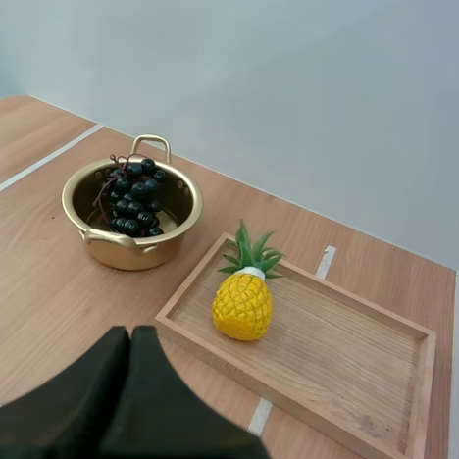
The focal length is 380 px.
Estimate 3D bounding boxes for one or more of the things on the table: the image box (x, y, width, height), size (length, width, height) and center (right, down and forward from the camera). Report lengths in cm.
gold metal pot: [63, 134, 140, 137]; [15.6, 15.4, 8.5]; [-11.9, -1.8, 46.1] cm

